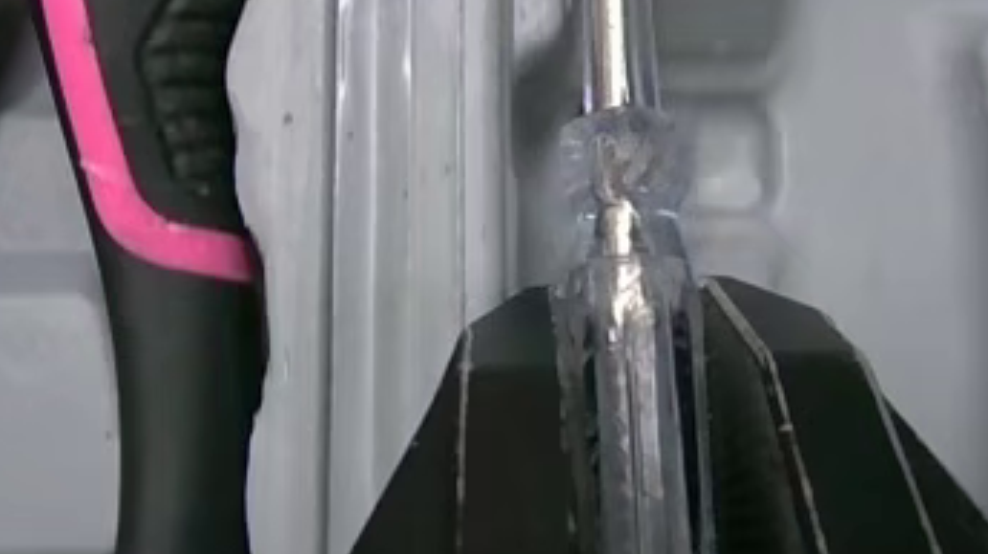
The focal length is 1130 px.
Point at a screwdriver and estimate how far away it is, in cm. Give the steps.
Position in the image: (624, 297)
Edges: (560, 275), (689, 265)
Apparent span = √((689 − 560)² + (275 − 265)²) = 129 px
Actual span ≈ 1.1 cm
Distance from the camera = focal length × actual span ÷ apparent span = 1130 × 1.1 ÷ 129 = 9.6 cm
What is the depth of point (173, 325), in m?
0.100
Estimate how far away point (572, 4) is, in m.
0.107
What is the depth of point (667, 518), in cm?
8.4
